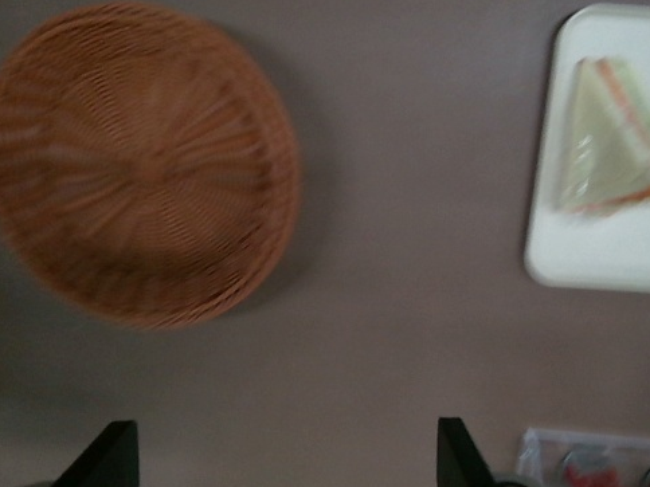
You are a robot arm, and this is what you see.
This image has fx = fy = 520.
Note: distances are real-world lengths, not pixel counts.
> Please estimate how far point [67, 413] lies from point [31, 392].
Roughly 1.8 inches in a straight line.
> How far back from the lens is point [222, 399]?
23.5 inches.
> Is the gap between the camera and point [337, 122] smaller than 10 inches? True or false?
false
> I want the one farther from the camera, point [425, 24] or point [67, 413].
Point [67, 413] is more distant.
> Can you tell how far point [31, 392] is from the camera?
Looks like 24.3 inches.
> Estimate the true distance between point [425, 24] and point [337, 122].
4.8 inches
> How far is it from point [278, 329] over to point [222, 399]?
The distance is about 4.3 inches.
